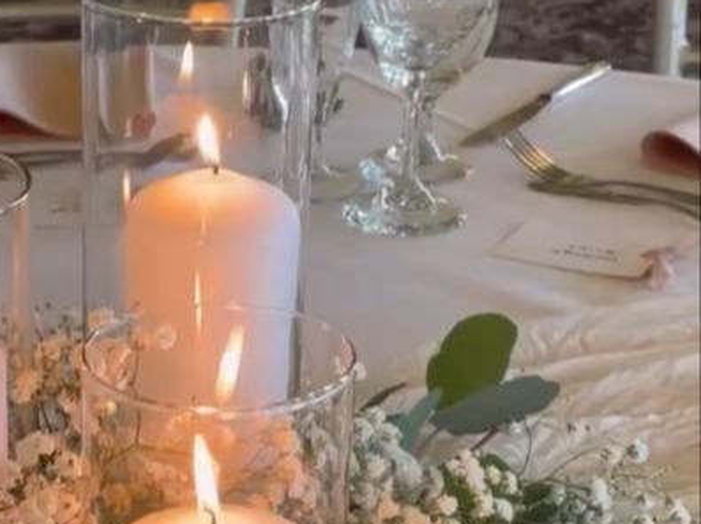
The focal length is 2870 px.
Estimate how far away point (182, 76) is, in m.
1.367
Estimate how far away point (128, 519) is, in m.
1.118
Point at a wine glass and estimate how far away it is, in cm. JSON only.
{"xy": [421, 22], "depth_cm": 158.1}
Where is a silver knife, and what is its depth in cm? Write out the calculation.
Position in the image: (534, 104)
Opposite edges: (459, 145), (611, 64)
Size in the image = √((611 - 459)² + (145 - 64)²) = 172 px
True size ≈ 10.1 cm
Depth = focal length · true size / size in the image = 2870 · 10.1 / 172 = 168.5 cm
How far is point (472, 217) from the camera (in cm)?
158.0
